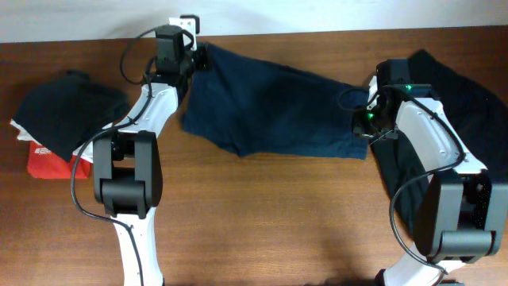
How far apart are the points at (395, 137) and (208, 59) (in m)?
0.468
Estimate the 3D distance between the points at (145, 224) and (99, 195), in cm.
8.8
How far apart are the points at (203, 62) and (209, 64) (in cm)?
1.7
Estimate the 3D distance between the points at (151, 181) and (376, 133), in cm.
49.4
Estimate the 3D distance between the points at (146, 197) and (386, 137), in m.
0.531
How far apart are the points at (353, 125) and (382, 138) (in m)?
0.078
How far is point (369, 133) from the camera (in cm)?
80.2
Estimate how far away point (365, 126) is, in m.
0.804
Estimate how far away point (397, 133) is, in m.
0.808
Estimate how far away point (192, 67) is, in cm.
84.1
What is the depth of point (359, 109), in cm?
81.1
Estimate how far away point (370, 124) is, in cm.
78.2
